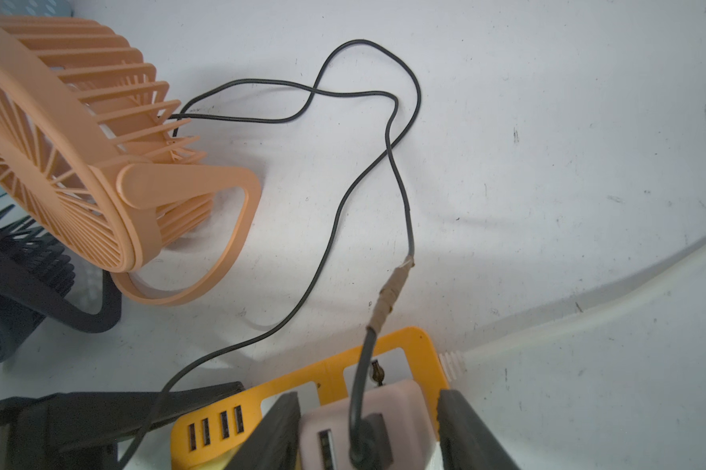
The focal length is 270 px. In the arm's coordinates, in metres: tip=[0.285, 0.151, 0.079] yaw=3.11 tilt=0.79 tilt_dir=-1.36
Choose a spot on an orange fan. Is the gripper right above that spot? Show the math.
Orange fan: pixel (54, 145)
Going straight down, the gripper lands at: (361, 401)
Offset right in the picture ≈ -0.126 m
Offset up in the picture ≈ 0.093 m
Picture right, in the arm's axes = (cos(yaw), sin(yaw)) = (cos(3.11), sin(3.11)) = (-1.000, 0.032)
Picture up, in the arm's axes = (-sin(yaw), cos(yaw)) = (-0.032, -1.000)
Move = offset right · picture right + offset up · picture up = -0.126 · (-1.000, 0.032) + 0.093 · (-0.032, -1.000) = (0.123, -0.097) m
New position = tip + move = (0.285, 0.151) + (0.123, -0.097) = (0.408, 0.054) m
Distance to move = √(0.123² + (-0.097)²) = 0.157 m
Lined up (within 0.02 m)? 0.157 ≥ 0.02, so no
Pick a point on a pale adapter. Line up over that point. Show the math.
Pale adapter: pixel (402, 412)
Going straight down, the gripper lands at: (361, 401)
Offset right in the picture ≈ 0.015 m
Offset up in the picture ≈ -0.001 m
Picture right, in the arm's axes = (cos(yaw), sin(yaw)) = (cos(3.11), sin(3.11)) = (-1.000, 0.032)
Picture up, in the arm's axes = (-sin(yaw), cos(yaw)) = (-0.032, -1.000)
Move = offset right · picture right + offset up · picture up = 0.015 · (-1.000, 0.032) + (-0.001) · (-0.032, -1.000) = (-0.015, 0.001) m
New position = tip + move = (0.285, 0.151) + (-0.015, 0.001) = (0.270, 0.152) m
Distance to move = √((-0.015)² + 0.001²) = 0.015 m
Lined up already (within 0.02 m)? 0.015 < 0.02, so yes
